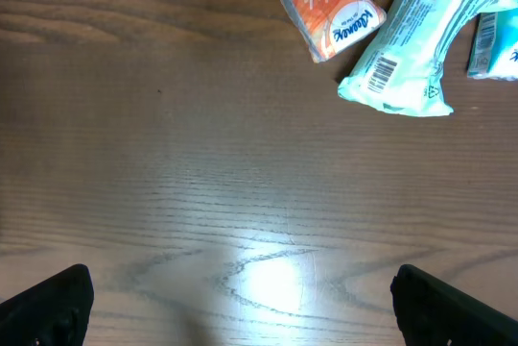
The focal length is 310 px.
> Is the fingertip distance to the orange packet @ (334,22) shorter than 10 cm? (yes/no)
No
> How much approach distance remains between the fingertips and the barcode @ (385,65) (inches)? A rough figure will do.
Looks like 6 in.
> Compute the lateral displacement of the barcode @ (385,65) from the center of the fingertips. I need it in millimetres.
It comes to 102 mm right.
